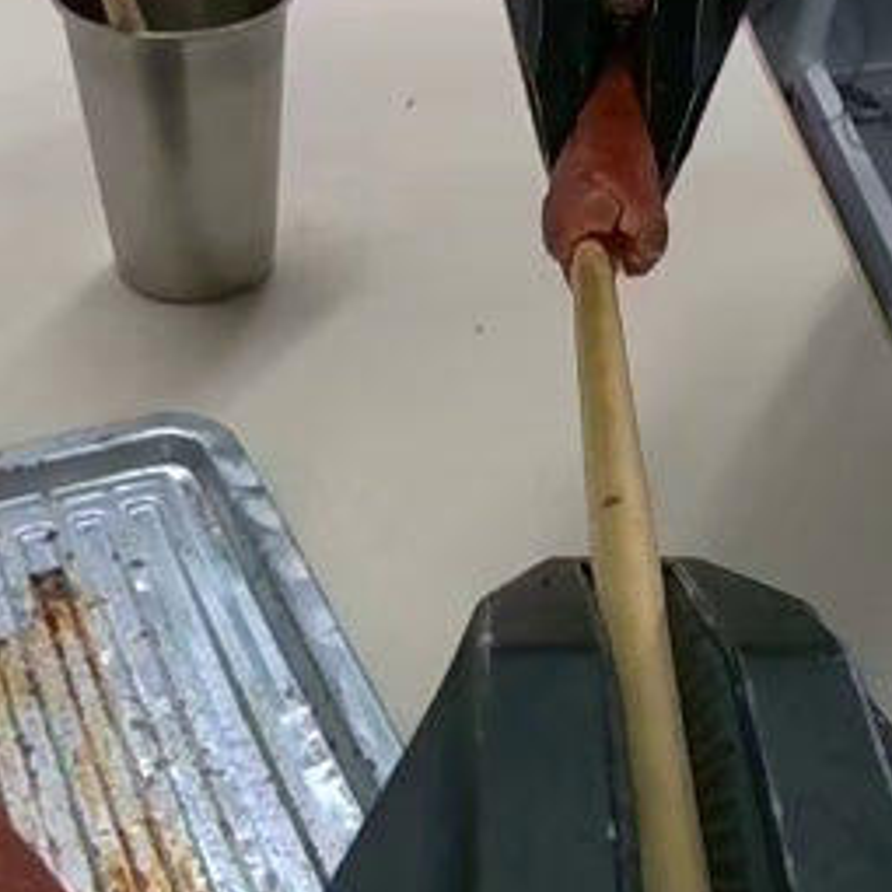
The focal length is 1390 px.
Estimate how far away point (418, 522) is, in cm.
33.4
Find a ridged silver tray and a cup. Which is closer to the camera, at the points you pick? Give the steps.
Ridged silver tray: pixel (89, 613), depth ≈ 30.1 cm
Cup: pixel (183, 96), depth ≈ 36.0 cm
Depths: 30.1 < 36.0
Closer: ridged silver tray
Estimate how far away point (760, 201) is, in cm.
47.8
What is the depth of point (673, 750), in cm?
7.6
